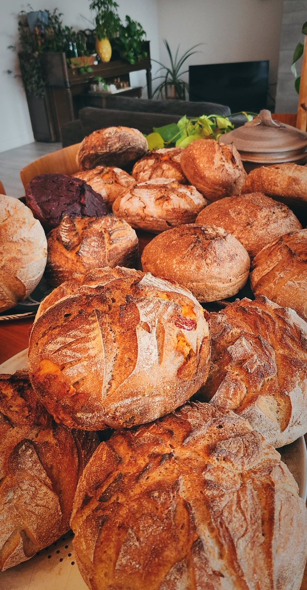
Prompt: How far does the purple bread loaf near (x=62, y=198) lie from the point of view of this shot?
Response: Looks like 1.37 meters.

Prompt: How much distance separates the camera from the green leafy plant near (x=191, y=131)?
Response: 1.87 meters.

